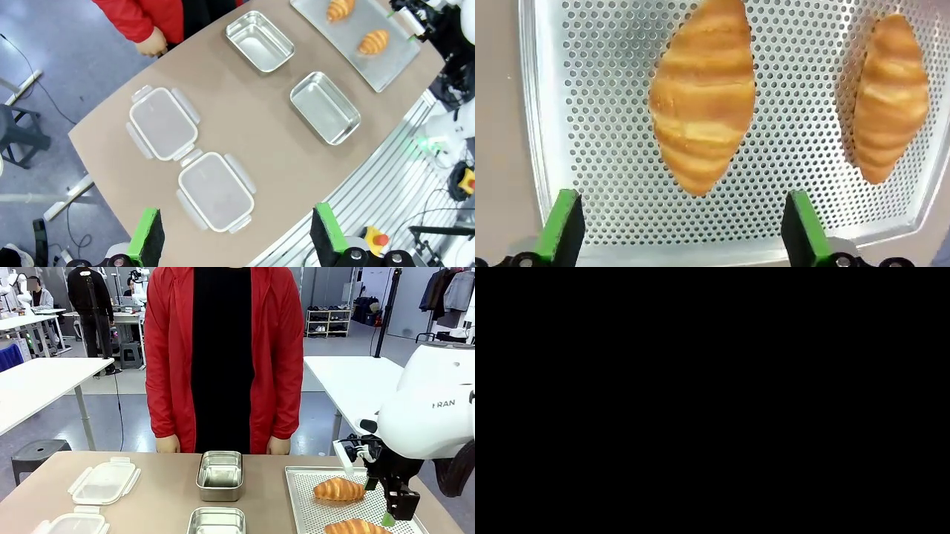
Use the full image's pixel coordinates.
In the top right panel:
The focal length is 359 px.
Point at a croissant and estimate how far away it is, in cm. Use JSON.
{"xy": [704, 92], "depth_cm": 21.6}
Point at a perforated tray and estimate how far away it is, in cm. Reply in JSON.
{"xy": [544, 51], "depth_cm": 24.1}
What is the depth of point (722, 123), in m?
0.221
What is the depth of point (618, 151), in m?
0.271
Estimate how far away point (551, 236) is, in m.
0.103
